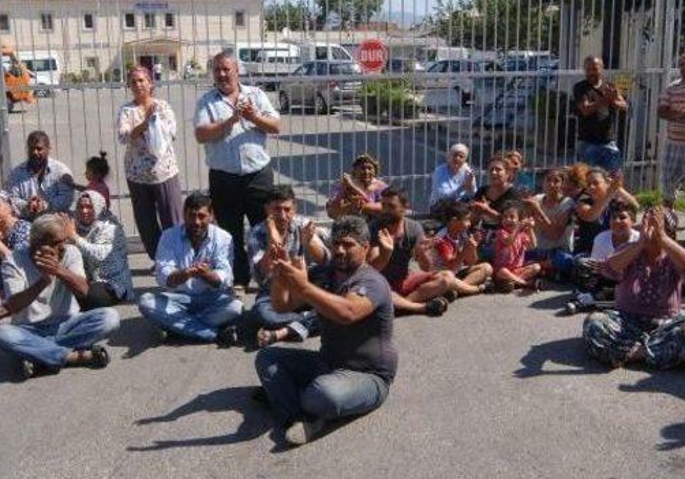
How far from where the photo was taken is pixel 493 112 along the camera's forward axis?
9268 mm

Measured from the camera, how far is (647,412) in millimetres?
4739

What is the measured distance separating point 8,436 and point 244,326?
1.91 m

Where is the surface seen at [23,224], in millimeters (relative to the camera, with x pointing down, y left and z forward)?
(-118, 2490, 6679)

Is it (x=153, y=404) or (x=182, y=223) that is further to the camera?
(x=182, y=223)

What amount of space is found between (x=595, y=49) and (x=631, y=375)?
531 cm

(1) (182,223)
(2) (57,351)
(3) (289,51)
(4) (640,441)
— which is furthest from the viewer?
(3) (289,51)

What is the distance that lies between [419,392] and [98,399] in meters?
1.89

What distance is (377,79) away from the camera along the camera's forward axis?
8.41 metres

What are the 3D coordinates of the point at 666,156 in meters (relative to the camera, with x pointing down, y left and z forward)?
(-0.87, -3.37, 8.84)

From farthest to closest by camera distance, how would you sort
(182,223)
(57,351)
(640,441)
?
(182,223) > (57,351) > (640,441)

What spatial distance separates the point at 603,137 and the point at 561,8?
151 centimetres

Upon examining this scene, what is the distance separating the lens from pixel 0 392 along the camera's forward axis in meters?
5.20

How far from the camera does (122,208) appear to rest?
9.13 m

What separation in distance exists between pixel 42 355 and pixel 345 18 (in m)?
4.44

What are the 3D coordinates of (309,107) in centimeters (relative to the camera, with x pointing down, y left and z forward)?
(-131, 33, 842)

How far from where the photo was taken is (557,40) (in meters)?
9.11

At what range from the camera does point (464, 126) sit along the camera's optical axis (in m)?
9.29

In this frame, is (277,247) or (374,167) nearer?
(277,247)

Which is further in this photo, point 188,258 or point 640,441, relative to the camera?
point 188,258

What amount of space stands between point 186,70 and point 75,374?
3436 mm

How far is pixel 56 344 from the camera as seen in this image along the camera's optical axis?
550cm

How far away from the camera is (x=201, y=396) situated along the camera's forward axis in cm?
508
